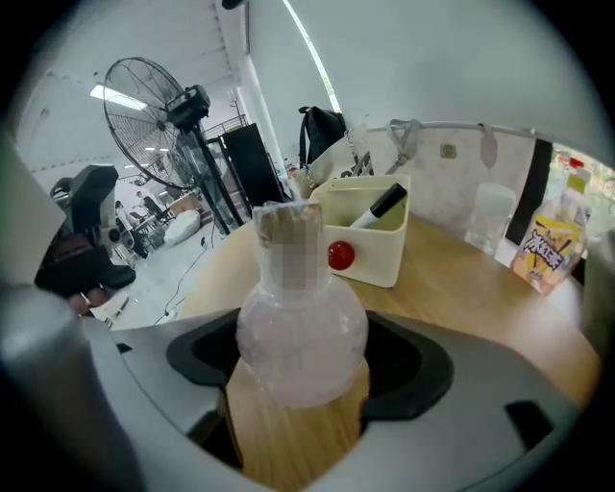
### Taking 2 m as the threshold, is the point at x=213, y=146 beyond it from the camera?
no

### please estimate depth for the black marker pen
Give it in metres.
~0.138 m

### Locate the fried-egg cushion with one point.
The camera can't see the fried-egg cushion from here.

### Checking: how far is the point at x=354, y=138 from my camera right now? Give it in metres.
~0.437 m

